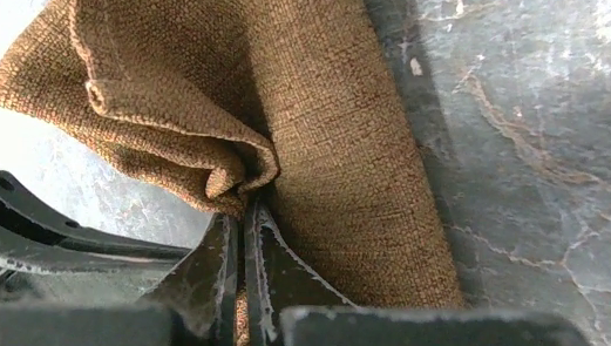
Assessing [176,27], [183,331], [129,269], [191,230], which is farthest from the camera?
[191,230]

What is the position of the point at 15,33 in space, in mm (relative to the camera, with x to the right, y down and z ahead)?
(-216, -104, 353)

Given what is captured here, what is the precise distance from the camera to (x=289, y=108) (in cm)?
12.0

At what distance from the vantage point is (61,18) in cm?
10.9

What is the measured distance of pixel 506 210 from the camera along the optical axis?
10.7 cm

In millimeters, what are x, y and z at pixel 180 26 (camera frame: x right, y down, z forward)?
(-31, -36, 119)

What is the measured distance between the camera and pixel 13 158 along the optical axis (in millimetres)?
500

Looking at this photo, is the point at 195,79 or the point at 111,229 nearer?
the point at 195,79

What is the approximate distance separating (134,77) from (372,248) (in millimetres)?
67

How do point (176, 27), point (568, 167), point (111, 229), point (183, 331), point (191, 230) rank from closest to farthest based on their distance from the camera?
point (183, 331) < point (568, 167) < point (176, 27) < point (191, 230) < point (111, 229)

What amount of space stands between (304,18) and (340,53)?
1.1 centimetres

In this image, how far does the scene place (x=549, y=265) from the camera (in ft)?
0.342

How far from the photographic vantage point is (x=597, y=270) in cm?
9.8

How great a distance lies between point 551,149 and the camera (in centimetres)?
9.7

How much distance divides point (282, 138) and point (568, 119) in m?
0.060

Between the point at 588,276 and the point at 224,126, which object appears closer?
the point at 588,276

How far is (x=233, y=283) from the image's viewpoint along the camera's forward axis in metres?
0.091

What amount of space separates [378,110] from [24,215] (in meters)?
0.139

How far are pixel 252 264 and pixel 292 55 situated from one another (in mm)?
48

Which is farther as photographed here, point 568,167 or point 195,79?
point 195,79

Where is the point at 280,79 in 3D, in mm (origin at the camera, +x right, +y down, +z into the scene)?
(-6, -22, 118)

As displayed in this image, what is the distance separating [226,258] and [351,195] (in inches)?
1.33

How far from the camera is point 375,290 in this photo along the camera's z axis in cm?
12.3
